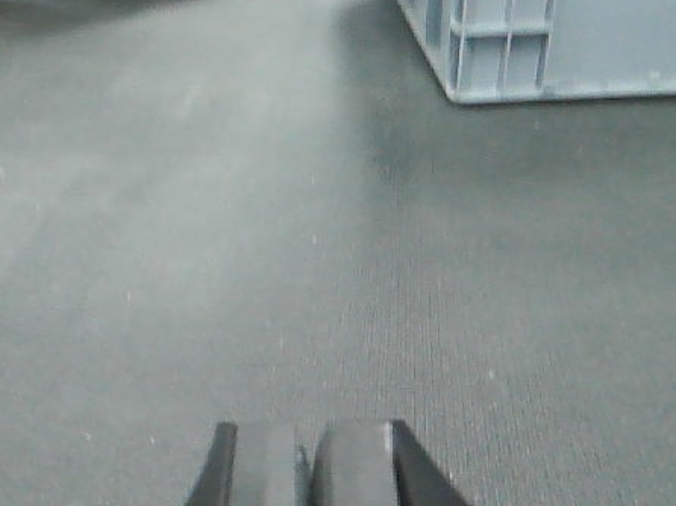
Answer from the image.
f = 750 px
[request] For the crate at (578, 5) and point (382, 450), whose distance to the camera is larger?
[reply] crate at (578, 5)
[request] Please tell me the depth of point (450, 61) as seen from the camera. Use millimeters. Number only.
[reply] 752
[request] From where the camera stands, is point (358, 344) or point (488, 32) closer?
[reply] point (358, 344)
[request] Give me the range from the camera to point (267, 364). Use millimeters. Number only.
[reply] 408
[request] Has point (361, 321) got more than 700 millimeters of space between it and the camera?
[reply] no
